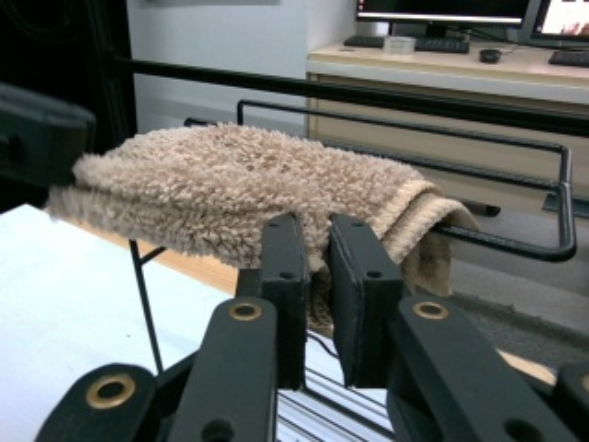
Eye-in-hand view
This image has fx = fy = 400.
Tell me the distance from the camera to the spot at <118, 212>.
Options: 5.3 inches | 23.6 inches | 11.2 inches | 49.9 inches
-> 5.3 inches
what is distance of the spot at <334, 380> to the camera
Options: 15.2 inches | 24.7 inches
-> 15.2 inches
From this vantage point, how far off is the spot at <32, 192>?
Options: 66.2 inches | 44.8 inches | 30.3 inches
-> 66.2 inches
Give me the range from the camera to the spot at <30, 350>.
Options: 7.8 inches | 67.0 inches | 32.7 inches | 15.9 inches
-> 15.9 inches
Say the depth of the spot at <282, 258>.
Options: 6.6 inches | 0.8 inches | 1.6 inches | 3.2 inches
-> 3.2 inches
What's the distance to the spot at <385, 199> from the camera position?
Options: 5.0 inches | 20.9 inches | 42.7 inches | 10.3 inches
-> 5.0 inches
